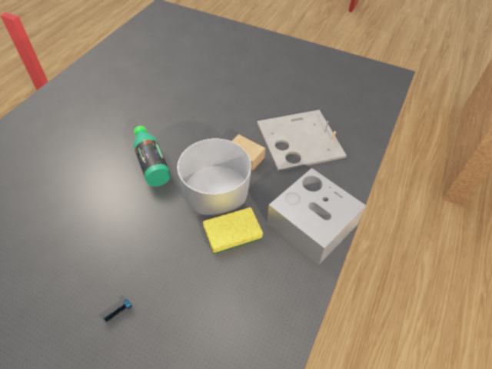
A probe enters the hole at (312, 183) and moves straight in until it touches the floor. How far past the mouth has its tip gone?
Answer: 5.2 cm
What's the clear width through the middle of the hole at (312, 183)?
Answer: 4.6 cm
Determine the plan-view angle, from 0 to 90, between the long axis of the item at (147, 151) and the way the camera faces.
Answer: 25 degrees
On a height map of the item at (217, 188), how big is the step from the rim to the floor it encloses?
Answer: 9.2 cm
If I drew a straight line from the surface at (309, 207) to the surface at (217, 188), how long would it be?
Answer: 23.1 cm
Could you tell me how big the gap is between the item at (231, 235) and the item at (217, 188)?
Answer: 1.2 cm
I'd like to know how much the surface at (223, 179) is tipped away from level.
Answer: 0 degrees
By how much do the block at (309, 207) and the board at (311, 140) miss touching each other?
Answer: 6.7 cm
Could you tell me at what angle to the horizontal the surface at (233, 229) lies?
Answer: 0 degrees
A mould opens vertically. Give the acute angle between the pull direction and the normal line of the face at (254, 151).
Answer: 0 degrees
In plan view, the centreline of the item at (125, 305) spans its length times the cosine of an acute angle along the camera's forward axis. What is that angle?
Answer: 48 degrees
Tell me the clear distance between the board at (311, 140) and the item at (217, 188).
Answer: 8.9 cm
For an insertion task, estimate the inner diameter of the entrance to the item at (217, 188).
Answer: 16.3 cm
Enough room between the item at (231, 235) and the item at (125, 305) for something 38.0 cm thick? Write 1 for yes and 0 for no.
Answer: 0
